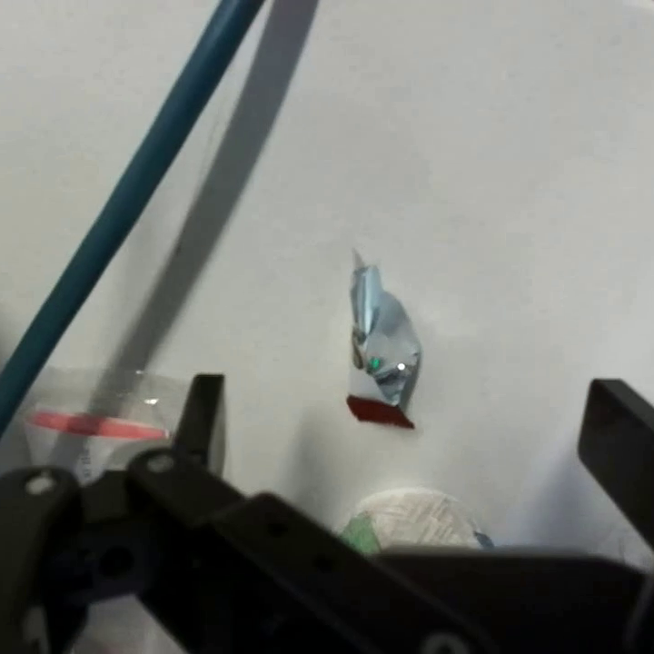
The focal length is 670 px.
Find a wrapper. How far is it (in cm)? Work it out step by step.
Location: (387, 350)
Opposite edges: (350, 339), (418, 341)
Apparent size = √((418 - 350)² + (341 - 339)²) = 68 px
True size ≈ 2.1 cm
Depth = focal length × true size / apparent size = 670 × 2.1 / 68 = 20.7 cm
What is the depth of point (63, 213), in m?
0.18
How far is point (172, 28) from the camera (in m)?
0.16
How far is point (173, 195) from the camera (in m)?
0.18
